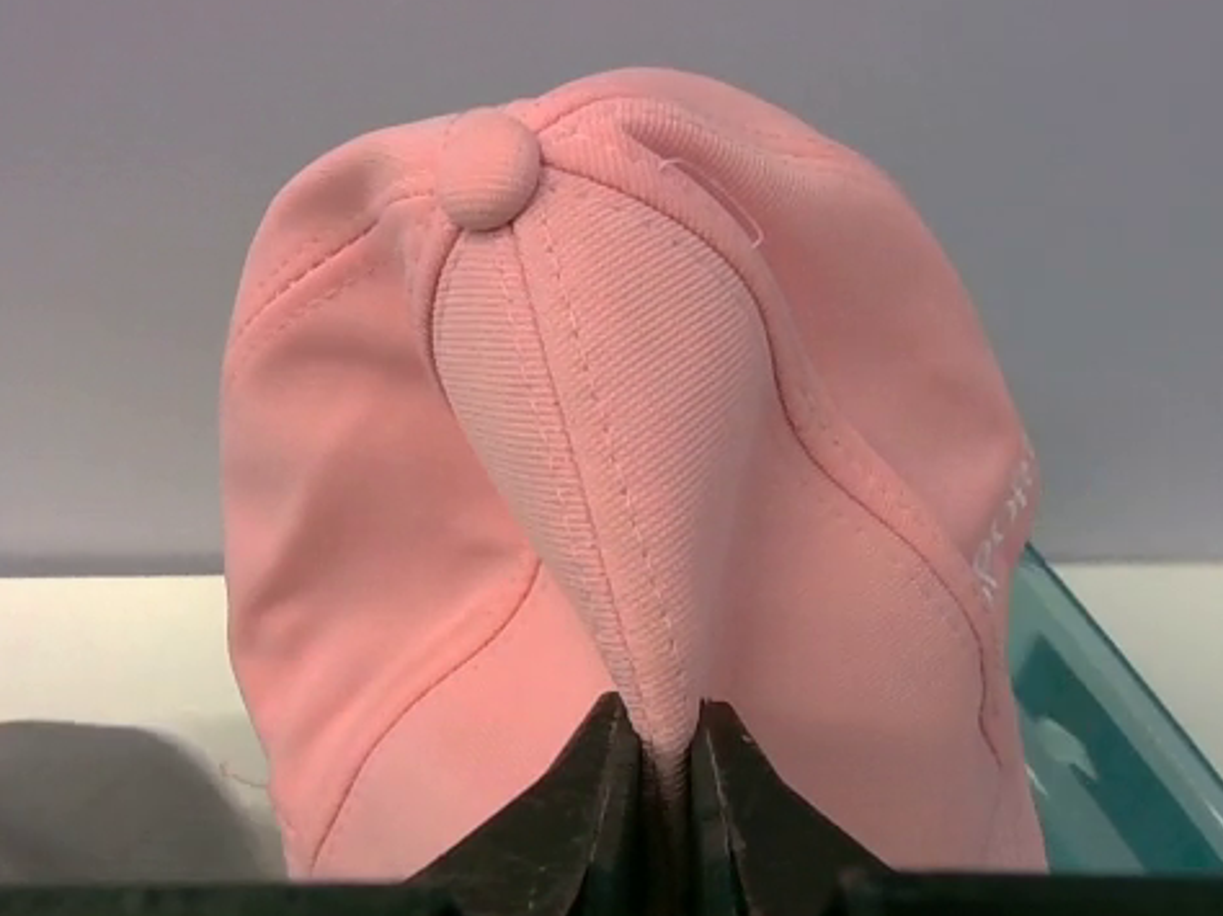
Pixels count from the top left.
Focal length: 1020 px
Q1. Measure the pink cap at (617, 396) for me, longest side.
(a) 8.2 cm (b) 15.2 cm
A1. b

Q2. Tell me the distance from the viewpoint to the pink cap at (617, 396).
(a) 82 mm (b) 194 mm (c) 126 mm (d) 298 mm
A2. c

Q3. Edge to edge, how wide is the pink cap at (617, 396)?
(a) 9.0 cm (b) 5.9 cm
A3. a

